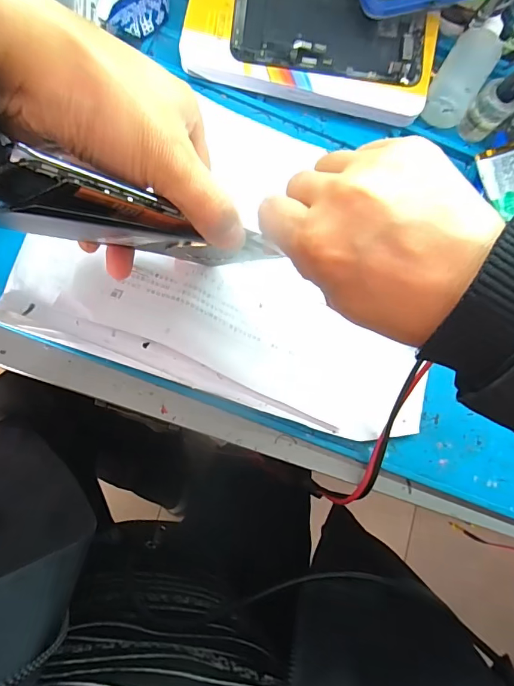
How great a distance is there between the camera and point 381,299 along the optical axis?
18.9cm

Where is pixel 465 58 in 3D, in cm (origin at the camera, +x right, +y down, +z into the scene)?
(15.8, -21.7, 34.5)

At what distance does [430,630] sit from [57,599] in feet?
0.749

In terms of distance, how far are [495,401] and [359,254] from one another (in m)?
0.089

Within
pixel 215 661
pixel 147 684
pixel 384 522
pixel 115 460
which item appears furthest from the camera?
pixel 384 522

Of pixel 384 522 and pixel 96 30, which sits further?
pixel 384 522

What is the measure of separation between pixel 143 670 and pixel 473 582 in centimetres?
114.1

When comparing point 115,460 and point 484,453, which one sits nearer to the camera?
point 484,453

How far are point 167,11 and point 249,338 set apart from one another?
0.850 feet

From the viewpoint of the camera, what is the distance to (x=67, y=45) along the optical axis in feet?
0.523

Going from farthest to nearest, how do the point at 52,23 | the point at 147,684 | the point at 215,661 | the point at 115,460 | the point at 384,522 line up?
1. the point at 384,522
2. the point at 115,460
3. the point at 215,661
4. the point at 147,684
5. the point at 52,23

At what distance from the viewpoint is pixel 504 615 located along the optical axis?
1.062m

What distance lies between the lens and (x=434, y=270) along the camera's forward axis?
0.593 feet

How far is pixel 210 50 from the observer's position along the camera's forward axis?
327mm

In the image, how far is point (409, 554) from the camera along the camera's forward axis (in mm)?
1054

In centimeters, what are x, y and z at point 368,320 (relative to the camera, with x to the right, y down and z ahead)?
(5.0, -1.0, 20.2)

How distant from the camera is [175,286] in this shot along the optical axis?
30.2 centimetres

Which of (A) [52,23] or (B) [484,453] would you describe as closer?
(A) [52,23]

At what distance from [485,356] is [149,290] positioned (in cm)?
20.5

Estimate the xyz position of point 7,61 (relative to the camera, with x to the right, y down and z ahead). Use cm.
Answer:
(-8.7, -9.8, 15.2)

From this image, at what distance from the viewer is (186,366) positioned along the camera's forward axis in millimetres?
288

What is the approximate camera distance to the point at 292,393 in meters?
0.301

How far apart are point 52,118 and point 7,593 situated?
0.623 ft
